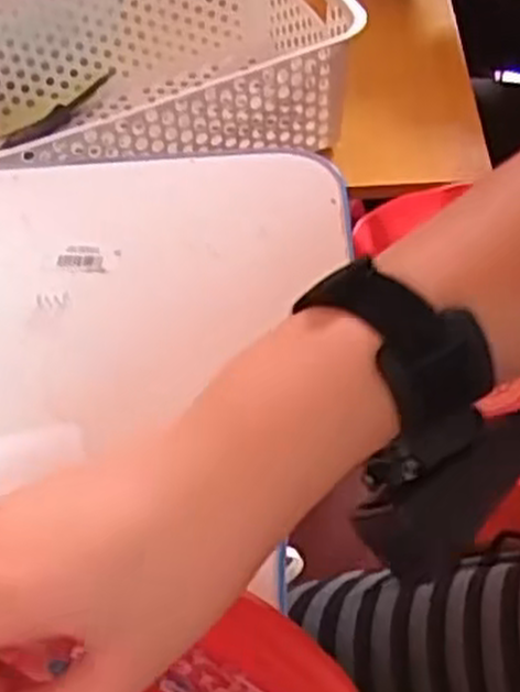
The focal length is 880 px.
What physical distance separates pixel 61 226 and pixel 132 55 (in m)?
0.379

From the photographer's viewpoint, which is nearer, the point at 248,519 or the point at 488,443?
the point at 248,519

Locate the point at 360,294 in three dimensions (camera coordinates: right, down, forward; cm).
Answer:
(3.1, -1.6, 26.9)

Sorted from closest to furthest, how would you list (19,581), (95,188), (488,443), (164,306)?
(19,581)
(488,443)
(164,306)
(95,188)

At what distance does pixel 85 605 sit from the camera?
0.798ft

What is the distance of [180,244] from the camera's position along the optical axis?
474 millimetres

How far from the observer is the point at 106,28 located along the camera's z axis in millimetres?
778

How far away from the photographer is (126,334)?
43.3 cm

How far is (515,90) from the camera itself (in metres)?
0.917

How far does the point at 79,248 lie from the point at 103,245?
0.013 metres

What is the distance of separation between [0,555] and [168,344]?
0.198m

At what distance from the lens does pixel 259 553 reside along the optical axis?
260 mm

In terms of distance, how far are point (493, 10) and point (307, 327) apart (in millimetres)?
735

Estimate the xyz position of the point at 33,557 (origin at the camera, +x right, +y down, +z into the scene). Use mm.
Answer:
(-62, 58, 242)

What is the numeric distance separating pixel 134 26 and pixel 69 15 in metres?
0.061

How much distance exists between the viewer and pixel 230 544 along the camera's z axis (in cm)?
25.7

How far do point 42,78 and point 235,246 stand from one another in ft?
1.315

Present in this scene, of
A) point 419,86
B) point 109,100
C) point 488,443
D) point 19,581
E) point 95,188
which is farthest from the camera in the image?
point 419,86

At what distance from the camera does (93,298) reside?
45.1cm

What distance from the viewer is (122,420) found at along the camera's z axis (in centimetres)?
39.6

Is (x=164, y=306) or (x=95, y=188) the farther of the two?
(x=95, y=188)

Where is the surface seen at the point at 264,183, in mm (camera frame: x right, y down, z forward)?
(3, -93, 495)
